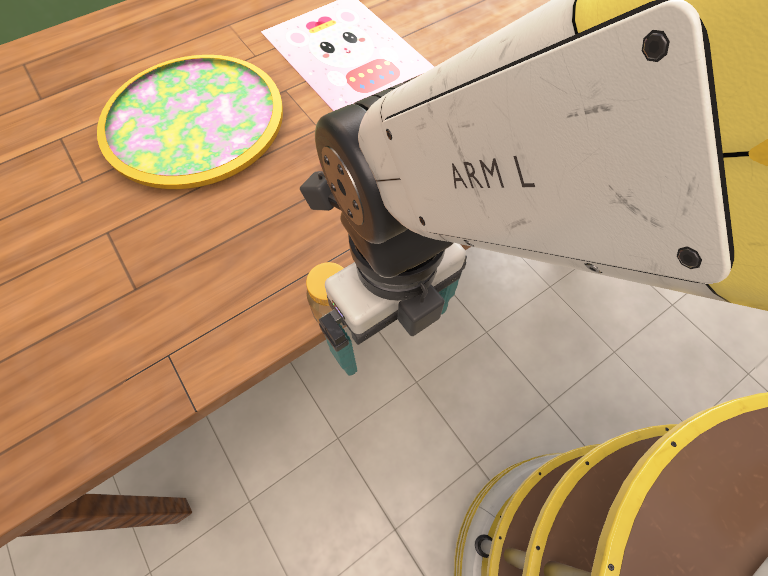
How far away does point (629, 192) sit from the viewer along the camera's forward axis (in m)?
0.079

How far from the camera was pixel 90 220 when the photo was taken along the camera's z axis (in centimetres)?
79.1

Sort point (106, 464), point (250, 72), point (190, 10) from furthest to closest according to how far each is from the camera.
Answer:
point (190, 10), point (250, 72), point (106, 464)

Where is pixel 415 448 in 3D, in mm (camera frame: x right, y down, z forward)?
(95, 485, 1311)

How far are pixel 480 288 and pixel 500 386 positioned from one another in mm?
354

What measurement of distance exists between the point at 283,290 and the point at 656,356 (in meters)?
1.306

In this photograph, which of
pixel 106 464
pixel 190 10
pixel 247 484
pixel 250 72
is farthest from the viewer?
pixel 247 484

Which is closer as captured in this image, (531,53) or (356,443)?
(531,53)

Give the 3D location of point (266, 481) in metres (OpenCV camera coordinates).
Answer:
(-0.344, 0.567, 1.271)

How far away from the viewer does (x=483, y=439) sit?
132.2cm

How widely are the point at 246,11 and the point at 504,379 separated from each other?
126.6 centimetres

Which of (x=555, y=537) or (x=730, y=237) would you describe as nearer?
(x=730, y=237)

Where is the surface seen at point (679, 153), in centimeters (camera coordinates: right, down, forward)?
(4.6, -2.1, 6.7)

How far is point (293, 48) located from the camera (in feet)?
3.290

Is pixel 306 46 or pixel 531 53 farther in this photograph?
pixel 306 46

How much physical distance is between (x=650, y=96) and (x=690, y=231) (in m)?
0.023

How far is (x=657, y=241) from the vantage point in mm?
79

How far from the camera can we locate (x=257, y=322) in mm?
700

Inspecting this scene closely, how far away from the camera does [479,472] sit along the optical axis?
4.201ft

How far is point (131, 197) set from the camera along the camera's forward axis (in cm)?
81.4

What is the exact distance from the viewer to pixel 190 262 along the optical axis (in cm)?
75.0

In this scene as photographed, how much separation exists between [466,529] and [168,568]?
0.811m

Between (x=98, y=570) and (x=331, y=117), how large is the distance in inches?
58.46
